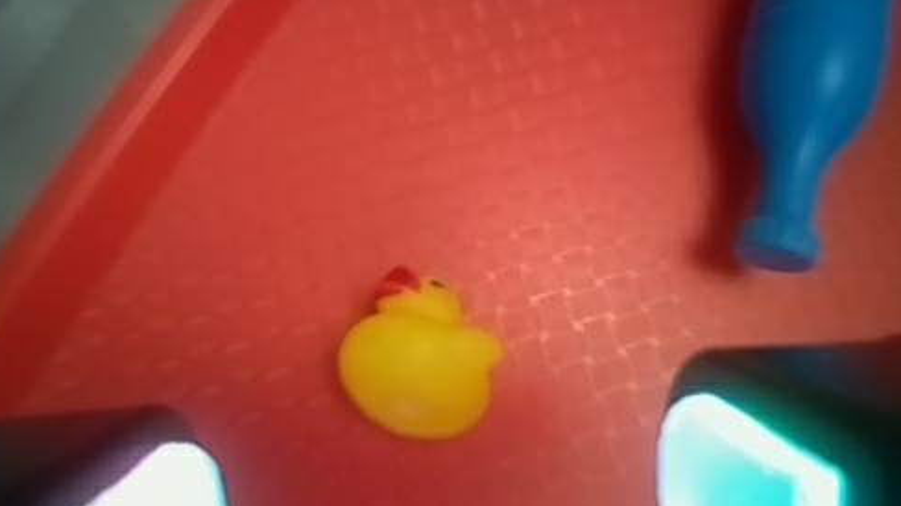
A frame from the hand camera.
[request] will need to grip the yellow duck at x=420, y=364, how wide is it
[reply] Approximately 3.1 cm.
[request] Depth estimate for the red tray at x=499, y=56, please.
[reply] Approximately 15.9 cm.
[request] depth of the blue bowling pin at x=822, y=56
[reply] Approximately 13.1 cm.
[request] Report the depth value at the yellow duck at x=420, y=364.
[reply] Approximately 11.8 cm.
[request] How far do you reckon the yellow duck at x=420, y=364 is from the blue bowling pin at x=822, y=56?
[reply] Approximately 11.0 cm.
